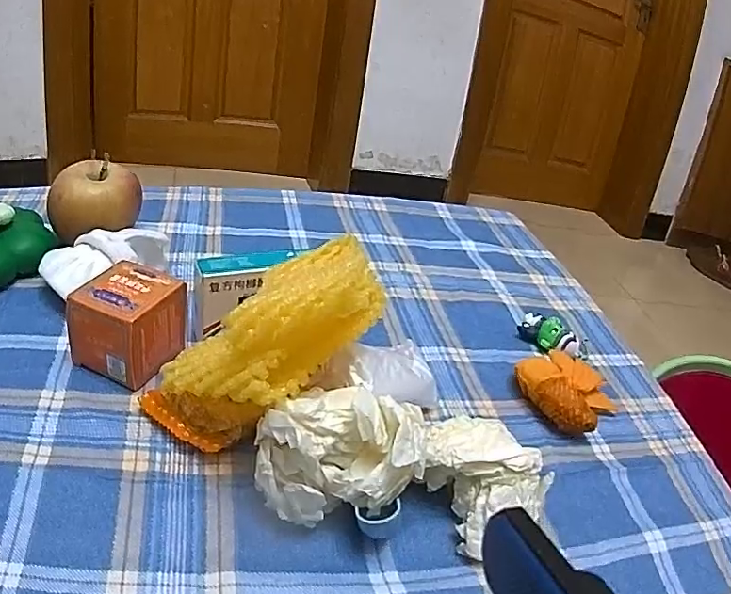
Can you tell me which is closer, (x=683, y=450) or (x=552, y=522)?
(x=552, y=522)

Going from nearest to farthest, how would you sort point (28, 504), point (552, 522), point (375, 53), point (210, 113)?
1. point (28, 504)
2. point (552, 522)
3. point (375, 53)
4. point (210, 113)

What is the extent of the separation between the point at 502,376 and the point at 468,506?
0.129m

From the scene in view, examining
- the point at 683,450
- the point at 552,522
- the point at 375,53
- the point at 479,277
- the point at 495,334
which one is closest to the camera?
the point at 552,522

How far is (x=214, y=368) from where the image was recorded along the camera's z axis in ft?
0.750

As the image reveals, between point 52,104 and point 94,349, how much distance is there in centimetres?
161.1

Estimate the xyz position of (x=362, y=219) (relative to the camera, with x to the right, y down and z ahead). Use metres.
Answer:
(-0.002, -0.068, 0.509)

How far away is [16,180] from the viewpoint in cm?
160.2

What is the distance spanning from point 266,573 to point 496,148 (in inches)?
86.43

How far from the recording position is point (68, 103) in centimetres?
155.5

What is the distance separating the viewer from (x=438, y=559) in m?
0.228

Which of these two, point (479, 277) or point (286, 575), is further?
point (479, 277)

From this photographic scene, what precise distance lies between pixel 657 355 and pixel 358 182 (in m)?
1.102

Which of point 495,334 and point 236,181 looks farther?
point 236,181

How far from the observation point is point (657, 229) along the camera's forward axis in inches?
93.23

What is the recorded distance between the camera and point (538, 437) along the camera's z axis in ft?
1.014

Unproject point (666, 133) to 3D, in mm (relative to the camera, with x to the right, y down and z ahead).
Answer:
(1262, -675, 2089)

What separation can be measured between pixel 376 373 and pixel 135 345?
117 millimetres

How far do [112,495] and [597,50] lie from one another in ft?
7.836

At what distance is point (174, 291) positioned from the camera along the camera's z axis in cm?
28.5

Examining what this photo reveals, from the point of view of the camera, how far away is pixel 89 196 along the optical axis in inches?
13.99

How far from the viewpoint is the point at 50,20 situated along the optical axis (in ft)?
4.504

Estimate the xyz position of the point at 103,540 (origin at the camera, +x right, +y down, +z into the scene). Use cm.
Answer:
(-10.2, 9.7, 19.8)
